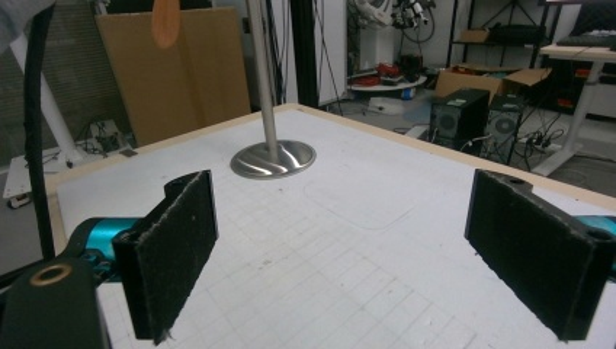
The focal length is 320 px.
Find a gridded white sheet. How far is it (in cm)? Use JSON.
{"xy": [345, 268], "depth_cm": 31.9}
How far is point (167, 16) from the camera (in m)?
0.439
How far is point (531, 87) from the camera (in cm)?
222.8
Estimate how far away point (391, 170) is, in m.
0.486
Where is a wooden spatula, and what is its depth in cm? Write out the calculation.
Position in the image: (161, 26)
Edge pixels: (153, 24), (179, 24)
Apparent size = 179 - 153 = 26 px
True size ≈ 3.5 cm
Distance = focal length × true size / apparent size = 320 × 3.5 / 26 = 43.1 cm
